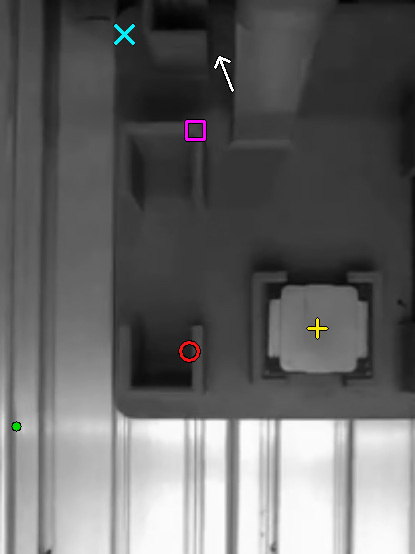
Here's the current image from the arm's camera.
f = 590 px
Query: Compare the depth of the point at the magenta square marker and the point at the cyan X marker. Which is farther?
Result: The point at the cyan X marker
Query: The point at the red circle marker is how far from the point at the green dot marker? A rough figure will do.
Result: 4 inches
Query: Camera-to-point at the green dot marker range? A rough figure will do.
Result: 12 inches
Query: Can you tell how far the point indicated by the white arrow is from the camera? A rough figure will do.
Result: 12 inches
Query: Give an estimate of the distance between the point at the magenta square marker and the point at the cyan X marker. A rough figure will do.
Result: 3 inches
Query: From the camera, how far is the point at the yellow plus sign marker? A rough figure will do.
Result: 11 inches
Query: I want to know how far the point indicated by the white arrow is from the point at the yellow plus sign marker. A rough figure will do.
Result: 6 inches
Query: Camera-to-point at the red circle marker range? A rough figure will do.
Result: 12 inches
